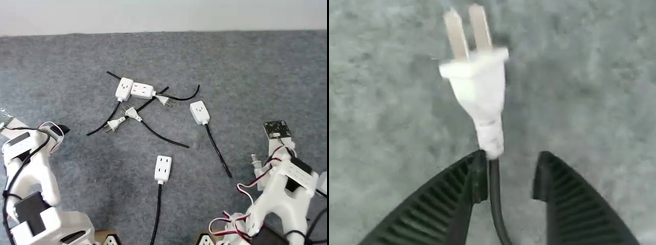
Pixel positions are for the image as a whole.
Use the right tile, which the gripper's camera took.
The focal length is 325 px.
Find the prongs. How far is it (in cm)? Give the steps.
Pixel: (480, 27)
Endpoints: (475, 3), (485, 49)
Apparent size = √((485 - 475)² + (49 - 3)²) = 47 px
Real size ≈ 1.7 cm
Depth = focal length × real size / apparent size = 325 × 1.7 / 47 = 11.8 cm
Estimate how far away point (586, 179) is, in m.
0.141
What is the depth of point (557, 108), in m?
0.130
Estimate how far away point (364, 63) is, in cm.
11.6
